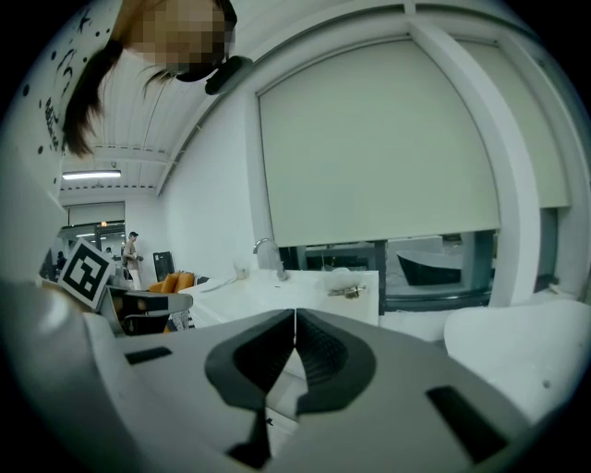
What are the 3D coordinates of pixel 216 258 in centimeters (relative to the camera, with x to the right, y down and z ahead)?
(-80.0, 20.4, 128.9)

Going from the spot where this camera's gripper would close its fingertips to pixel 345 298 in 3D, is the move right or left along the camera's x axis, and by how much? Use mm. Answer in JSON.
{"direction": "right", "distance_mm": 203}

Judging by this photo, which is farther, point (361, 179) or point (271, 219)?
point (271, 219)

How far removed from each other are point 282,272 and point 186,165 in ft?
7.288

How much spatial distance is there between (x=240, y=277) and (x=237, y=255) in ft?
0.766

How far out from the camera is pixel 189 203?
1580 millimetres

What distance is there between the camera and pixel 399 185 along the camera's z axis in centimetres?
62.2

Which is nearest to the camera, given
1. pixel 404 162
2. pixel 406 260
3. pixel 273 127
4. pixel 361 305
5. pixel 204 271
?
pixel 361 305

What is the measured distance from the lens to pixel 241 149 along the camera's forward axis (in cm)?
96.4

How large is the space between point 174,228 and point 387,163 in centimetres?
309.6

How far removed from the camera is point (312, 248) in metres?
1.550

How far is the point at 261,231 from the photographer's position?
40.79 inches

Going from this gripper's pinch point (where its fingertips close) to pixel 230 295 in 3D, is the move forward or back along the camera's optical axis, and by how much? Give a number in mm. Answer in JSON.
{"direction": "forward", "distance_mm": 584}

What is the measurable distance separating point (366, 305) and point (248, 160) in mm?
1161

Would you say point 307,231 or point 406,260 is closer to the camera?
point 307,231

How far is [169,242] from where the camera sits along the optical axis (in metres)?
2.463

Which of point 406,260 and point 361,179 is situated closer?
point 361,179

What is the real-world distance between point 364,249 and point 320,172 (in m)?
0.843

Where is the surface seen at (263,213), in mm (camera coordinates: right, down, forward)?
(-252, -189, 1064)

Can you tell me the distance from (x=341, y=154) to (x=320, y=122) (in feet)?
0.992

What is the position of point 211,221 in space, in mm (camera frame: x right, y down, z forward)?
(-857, -169, 1277)

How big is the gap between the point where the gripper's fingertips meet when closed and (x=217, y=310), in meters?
0.592

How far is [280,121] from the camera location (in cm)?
94.9

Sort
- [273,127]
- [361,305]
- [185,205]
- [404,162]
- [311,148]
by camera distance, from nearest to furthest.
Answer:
[361,305] < [404,162] < [311,148] < [273,127] < [185,205]

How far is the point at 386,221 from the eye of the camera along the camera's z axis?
2.239 ft

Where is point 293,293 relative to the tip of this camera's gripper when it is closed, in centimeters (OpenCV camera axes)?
(-0.6, 21.2, 53.6)

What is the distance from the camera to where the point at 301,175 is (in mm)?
916
